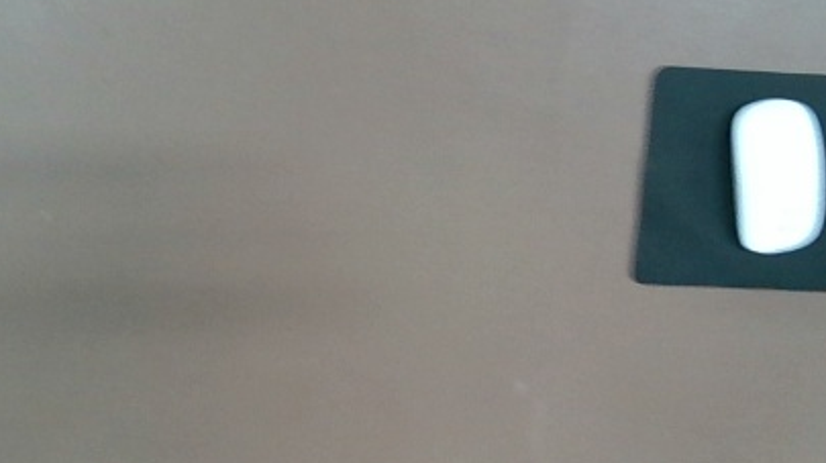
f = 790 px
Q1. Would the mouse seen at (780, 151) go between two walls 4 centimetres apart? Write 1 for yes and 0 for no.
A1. 0

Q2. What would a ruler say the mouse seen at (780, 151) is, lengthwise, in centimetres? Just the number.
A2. 11.1

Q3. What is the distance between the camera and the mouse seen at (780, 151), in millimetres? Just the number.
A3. 556

